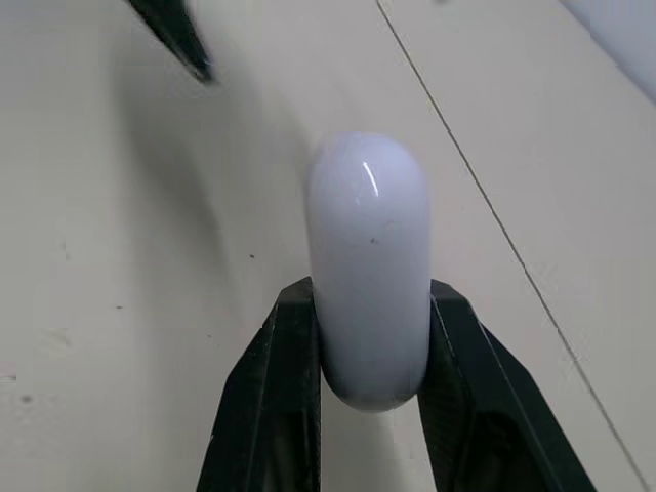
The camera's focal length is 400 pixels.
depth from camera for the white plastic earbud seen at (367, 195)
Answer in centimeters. The depth is 6.4 centimeters.
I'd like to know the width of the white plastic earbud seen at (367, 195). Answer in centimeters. Maybe 2.0 centimeters.
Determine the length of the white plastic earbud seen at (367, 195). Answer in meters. I make the white plastic earbud seen at (367, 195) about 0.050 meters.
